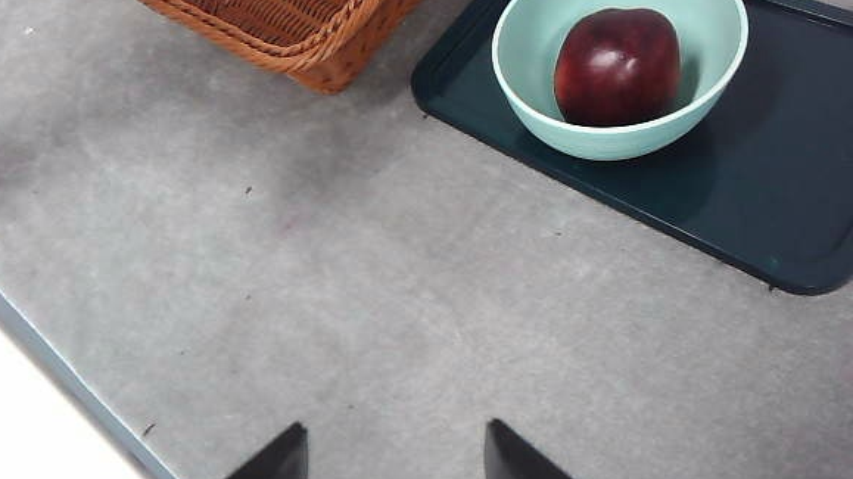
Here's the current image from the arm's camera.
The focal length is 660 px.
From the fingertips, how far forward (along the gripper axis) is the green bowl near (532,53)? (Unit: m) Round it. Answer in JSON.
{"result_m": 0.29}

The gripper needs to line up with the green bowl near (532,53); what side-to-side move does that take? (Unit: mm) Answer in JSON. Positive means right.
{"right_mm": 77}

